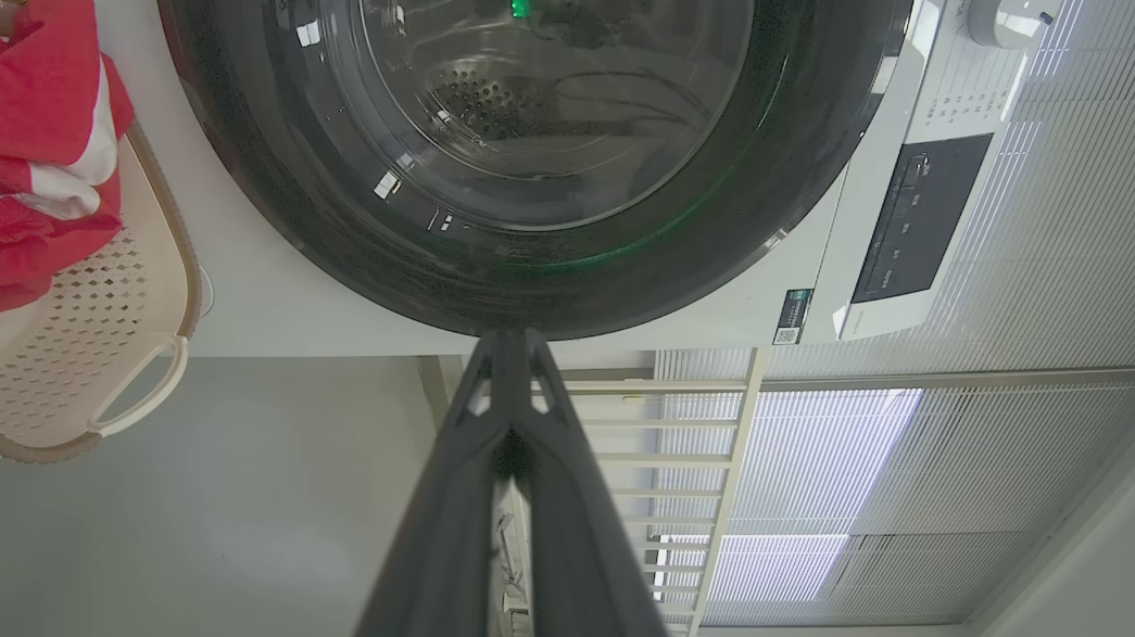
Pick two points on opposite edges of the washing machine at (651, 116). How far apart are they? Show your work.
Real size ~ 63.8 cm
Edge pixels: (197, 116), (1007, 116)
Apparent size = 1007 - 197 = 810 px
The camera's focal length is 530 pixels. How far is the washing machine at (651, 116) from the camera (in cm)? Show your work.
Depth = focal length * real size / apparent size = 530 * 63.8 / 810 = 41.7 cm
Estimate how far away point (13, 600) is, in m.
0.452
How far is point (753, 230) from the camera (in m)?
0.422
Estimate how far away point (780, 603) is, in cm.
246.7
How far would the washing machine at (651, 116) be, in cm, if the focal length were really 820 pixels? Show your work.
Depth = focal length * real size / apparent size = 820 * 63.8 / 810 = 64.6 cm
